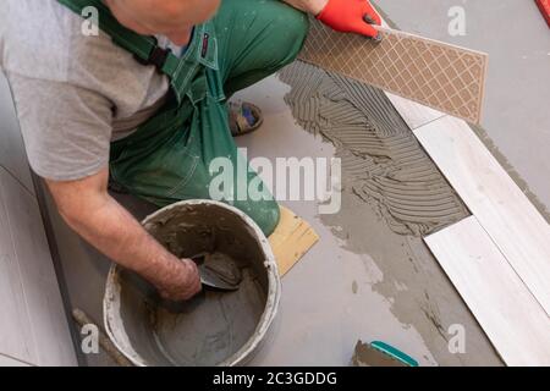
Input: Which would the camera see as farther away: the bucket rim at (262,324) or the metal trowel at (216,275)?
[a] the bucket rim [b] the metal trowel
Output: b
